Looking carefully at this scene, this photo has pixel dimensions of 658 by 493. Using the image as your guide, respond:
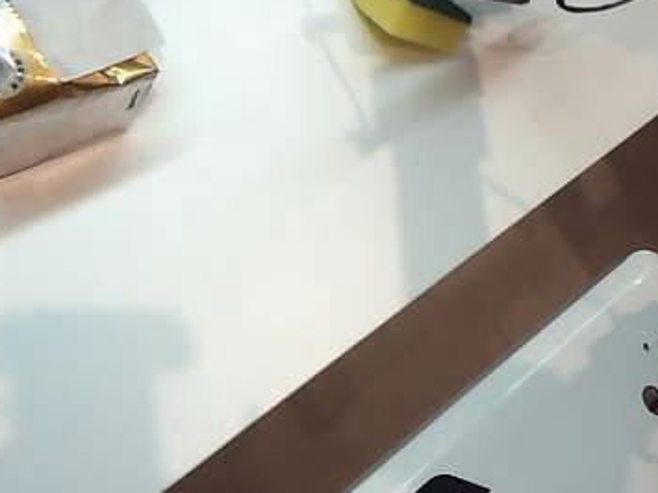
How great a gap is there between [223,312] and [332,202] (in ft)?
0.337

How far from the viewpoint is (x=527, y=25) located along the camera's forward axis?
25.62 inches

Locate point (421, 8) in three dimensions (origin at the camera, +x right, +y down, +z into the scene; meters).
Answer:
(0.060, -0.155, 0.552)

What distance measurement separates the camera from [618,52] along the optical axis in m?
0.695

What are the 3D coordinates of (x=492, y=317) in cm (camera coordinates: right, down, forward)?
(30.0, 13.2, 155.1)

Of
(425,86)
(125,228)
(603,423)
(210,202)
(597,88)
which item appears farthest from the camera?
(597,88)

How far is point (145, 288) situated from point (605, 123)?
0.401 meters

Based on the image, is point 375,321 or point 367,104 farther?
point 367,104

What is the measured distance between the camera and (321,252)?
47.5 centimetres

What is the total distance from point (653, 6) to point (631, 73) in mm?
96

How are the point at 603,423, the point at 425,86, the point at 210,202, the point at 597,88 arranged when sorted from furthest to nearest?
the point at 597,88, the point at 425,86, the point at 603,423, the point at 210,202

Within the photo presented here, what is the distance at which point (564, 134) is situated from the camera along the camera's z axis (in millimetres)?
622

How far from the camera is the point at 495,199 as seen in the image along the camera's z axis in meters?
0.561

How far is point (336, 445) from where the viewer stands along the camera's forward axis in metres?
1.284

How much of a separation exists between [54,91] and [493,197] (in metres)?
0.303

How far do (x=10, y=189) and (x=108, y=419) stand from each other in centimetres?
11.9

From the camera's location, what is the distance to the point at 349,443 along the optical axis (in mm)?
1297

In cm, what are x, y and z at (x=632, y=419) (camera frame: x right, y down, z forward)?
(19.7, 11.2, 54.8)

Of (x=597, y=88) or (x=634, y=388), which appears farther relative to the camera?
(x=597, y=88)

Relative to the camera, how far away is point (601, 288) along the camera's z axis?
588mm

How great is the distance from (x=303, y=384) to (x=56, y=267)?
13.8 centimetres

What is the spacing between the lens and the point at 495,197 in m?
0.562

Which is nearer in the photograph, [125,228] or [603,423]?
[125,228]
